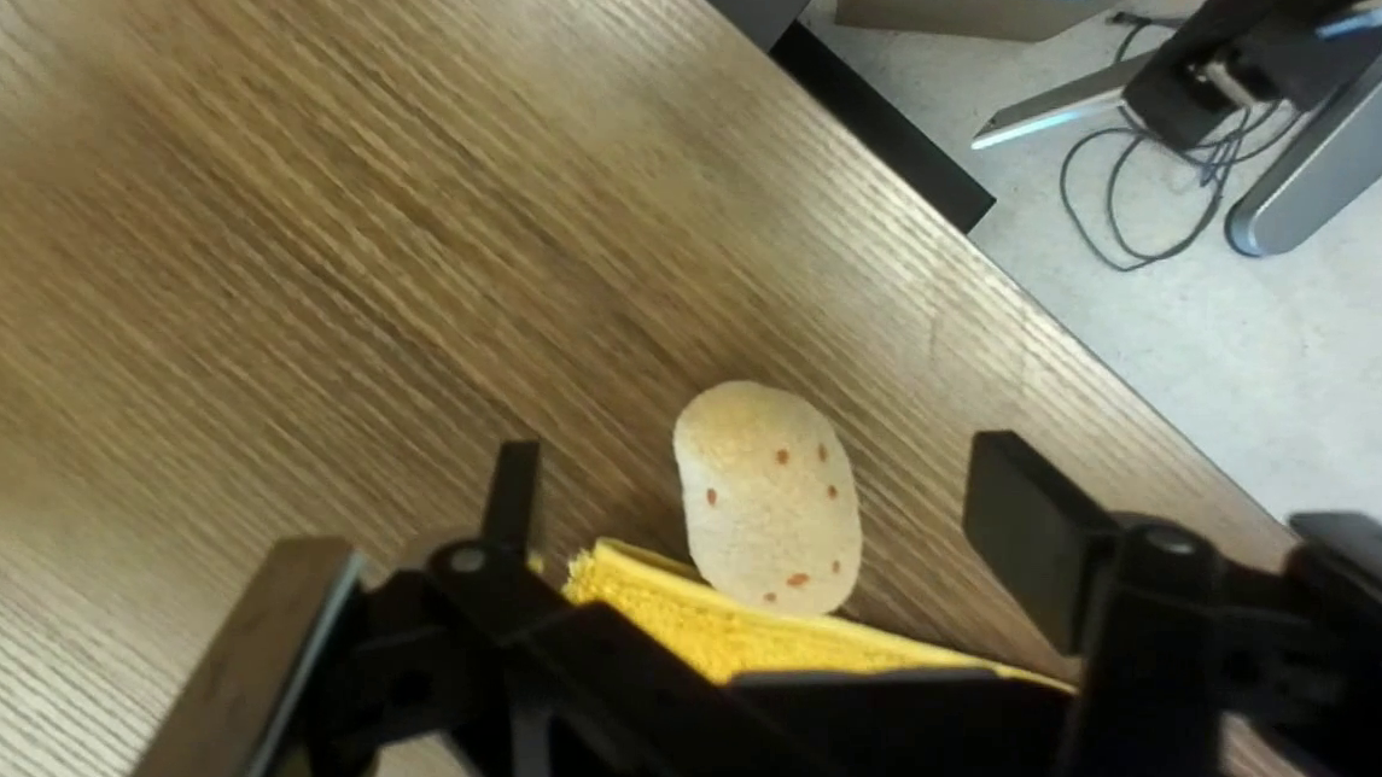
Tell me the distance from the viewpoint to the yellow towel.
0.220 meters

Before I do anything, I need to know how wide the beige toy is.
0.039 meters

Not the pixel distance, the real one: how far is the yellow towel located at (734, 640) from the beige toy located at (771, 507)?
0.045 meters

depth from camera for the beige toy
0.195 meters

